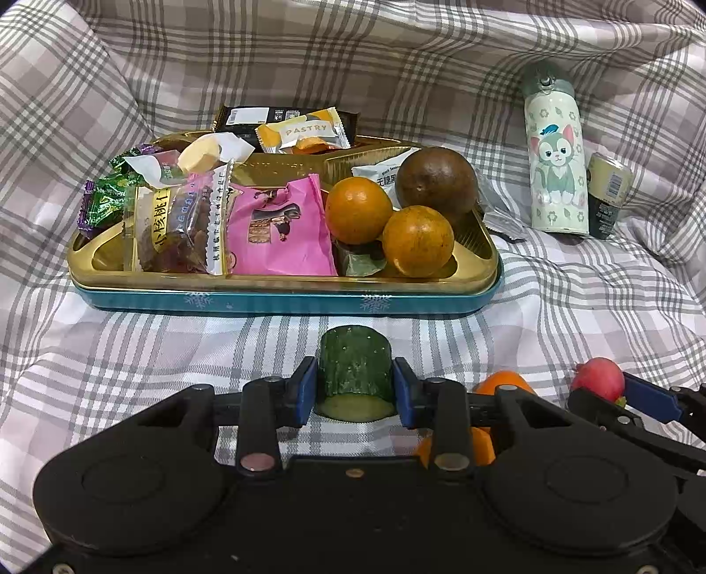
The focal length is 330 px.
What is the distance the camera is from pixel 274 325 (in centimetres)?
18.0

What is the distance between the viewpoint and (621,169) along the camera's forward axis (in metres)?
0.26

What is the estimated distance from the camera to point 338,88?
0.983 ft

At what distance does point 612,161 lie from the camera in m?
0.26

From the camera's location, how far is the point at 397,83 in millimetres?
299

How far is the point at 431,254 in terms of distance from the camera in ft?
0.55

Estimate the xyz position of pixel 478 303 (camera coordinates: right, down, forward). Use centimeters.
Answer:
(7.6, 1.0, 19.5)

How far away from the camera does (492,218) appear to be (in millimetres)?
245

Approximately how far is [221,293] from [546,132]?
0.32 metres

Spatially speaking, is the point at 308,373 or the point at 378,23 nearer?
the point at 308,373

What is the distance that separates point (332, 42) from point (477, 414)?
12.51 inches

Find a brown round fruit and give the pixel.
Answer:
(436,181)

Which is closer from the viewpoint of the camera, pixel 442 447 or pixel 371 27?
pixel 442 447

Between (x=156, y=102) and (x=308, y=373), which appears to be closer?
(x=308, y=373)

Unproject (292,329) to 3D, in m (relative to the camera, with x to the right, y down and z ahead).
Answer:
(-0.035, 0.023, 0.180)

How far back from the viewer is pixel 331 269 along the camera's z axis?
18.3 centimetres

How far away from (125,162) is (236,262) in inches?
6.66

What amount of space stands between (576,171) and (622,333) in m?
0.16
